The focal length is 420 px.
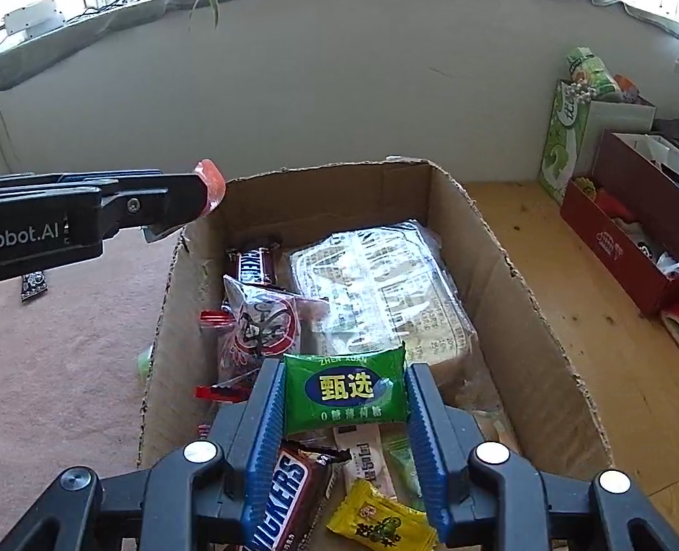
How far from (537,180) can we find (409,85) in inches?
14.75

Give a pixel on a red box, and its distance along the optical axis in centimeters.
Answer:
[658,219], 53.9 centimeters

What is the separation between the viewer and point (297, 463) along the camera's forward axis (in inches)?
6.56

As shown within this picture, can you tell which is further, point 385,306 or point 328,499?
point 385,306

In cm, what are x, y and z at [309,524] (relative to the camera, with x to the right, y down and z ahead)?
(-1.2, 10.2, 15.0)

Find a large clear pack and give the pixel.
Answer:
(379,287)

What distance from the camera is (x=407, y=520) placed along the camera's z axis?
0.504ft

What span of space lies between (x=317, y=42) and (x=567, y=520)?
0.719 metres

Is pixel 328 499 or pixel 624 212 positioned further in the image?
pixel 624 212

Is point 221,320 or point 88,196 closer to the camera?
point 88,196

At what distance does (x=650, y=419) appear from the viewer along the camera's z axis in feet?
1.376

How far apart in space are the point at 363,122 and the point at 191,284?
23.37 inches

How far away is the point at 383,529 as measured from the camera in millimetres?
151

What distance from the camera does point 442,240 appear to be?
28.4 cm

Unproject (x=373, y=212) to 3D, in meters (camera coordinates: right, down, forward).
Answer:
(0.025, -0.046, 0.307)

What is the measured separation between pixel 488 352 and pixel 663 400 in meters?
0.443

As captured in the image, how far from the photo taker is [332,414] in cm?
11.3

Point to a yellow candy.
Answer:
[383,526]

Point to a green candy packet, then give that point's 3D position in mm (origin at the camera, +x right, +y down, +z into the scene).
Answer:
(345, 390), at (2, 32, 115)

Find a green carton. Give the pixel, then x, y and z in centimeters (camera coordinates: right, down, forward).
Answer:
(567, 138), at (44.4, -26.6, 70.2)

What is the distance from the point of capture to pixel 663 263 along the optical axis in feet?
1.692

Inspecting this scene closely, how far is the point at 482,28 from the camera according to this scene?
0.623 m
